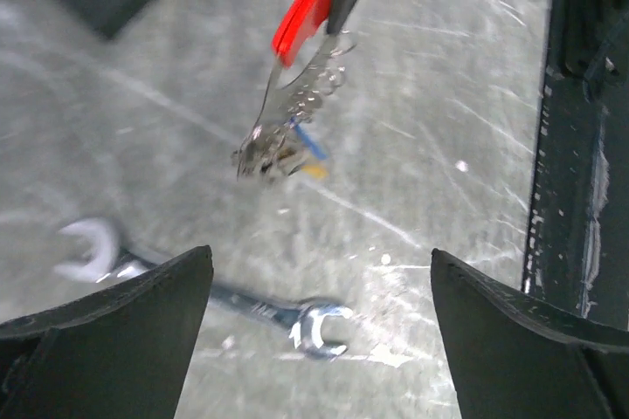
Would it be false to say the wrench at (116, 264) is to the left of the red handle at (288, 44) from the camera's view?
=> No.
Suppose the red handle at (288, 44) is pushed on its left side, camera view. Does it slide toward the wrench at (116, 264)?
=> No.
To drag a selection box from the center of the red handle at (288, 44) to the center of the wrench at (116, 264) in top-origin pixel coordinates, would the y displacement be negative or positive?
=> Positive.
